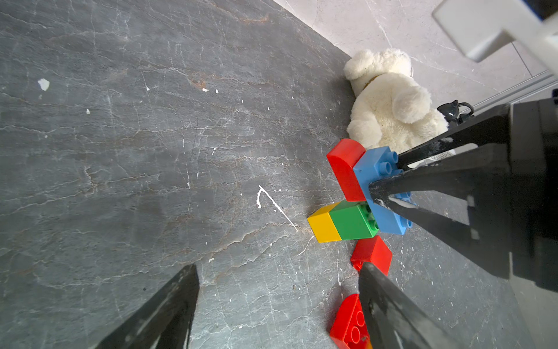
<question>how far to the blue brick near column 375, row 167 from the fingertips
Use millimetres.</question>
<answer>107 mm</answer>
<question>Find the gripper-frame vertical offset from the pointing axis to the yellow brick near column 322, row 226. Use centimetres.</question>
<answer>Down: 7.3 cm</answer>
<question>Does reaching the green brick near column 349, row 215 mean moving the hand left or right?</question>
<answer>Right</answer>
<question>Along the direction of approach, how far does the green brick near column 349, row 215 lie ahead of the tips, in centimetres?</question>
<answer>9.1 cm</answer>
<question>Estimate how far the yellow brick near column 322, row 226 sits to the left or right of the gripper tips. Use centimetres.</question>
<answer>Right: 5.2 cm</answer>
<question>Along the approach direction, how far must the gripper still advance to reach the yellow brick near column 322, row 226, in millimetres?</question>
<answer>113 mm</answer>
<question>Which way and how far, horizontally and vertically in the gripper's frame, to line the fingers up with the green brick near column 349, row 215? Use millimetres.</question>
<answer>Right: 71 mm / down: 40 mm</answer>
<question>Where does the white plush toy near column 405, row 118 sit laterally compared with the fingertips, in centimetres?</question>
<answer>Right: 18.4 cm</answer>
